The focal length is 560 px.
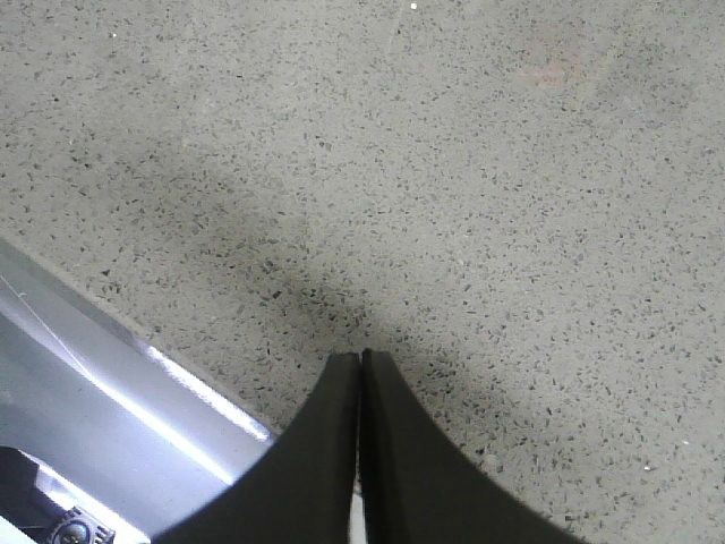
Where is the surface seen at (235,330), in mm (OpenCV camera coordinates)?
(-48, 28, 215)

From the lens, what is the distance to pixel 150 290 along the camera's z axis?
0.713 feet

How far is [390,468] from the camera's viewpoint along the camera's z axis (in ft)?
0.238

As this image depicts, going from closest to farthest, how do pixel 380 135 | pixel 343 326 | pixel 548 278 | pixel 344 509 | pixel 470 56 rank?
pixel 344 509 → pixel 343 326 → pixel 548 278 → pixel 380 135 → pixel 470 56

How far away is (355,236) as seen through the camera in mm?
244

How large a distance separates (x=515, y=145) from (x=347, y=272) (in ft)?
0.388

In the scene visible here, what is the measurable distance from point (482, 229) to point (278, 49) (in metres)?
0.140

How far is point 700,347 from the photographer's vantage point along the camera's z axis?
24.6 centimetres

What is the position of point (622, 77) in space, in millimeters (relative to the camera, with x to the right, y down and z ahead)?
(152, -104, 324)

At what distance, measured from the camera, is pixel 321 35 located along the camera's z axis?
299mm

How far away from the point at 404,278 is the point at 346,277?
0.026 meters

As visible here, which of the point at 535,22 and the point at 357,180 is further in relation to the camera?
the point at 535,22

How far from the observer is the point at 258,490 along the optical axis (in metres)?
0.066

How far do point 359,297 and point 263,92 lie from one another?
11.7cm

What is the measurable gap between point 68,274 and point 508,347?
176 millimetres

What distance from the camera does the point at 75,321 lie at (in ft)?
0.706

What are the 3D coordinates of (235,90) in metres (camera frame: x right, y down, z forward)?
(-0.060, -0.082, 0.271)

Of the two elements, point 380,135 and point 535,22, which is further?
point 535,22

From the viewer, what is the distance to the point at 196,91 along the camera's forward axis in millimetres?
267

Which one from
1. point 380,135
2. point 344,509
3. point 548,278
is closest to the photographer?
point 344,509

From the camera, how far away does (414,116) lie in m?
0.284

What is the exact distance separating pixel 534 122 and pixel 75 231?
226mm

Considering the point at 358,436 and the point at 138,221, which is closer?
the point at 358,436
